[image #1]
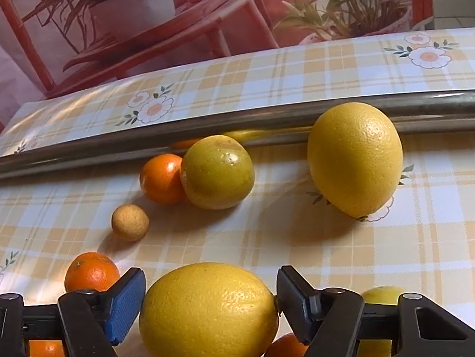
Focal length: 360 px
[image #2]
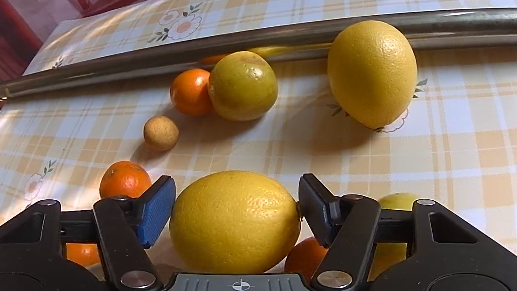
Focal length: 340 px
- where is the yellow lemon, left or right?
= right
